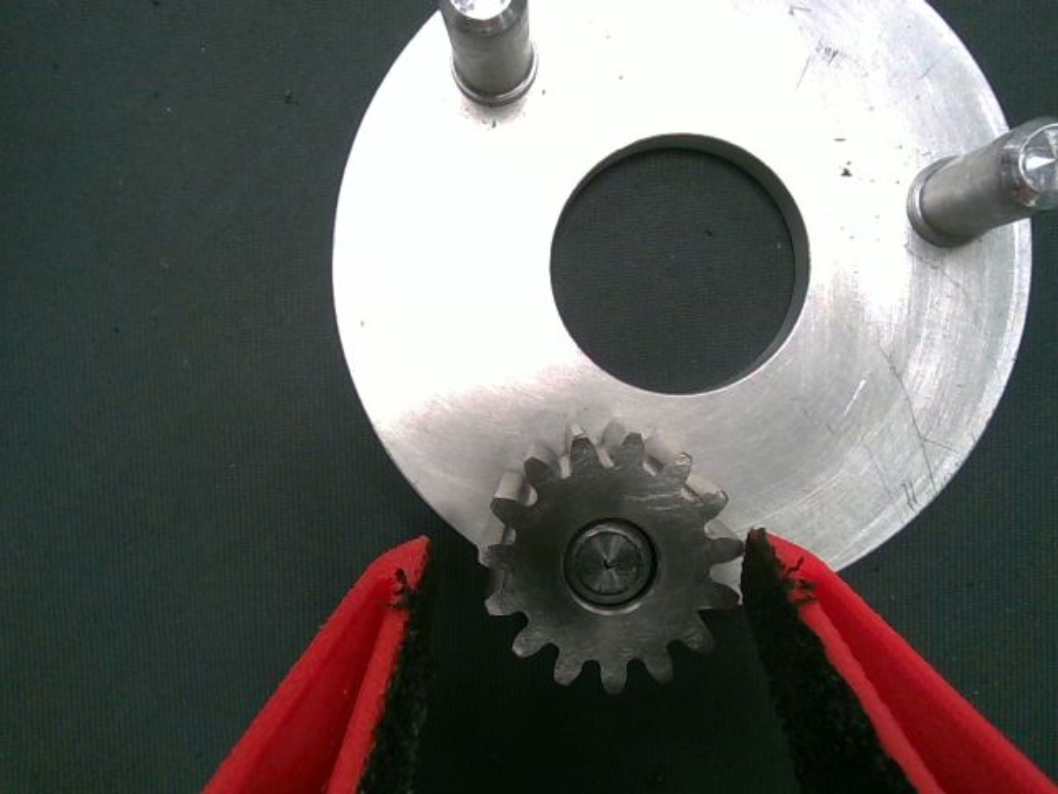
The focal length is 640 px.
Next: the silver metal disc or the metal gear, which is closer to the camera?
the metal gear
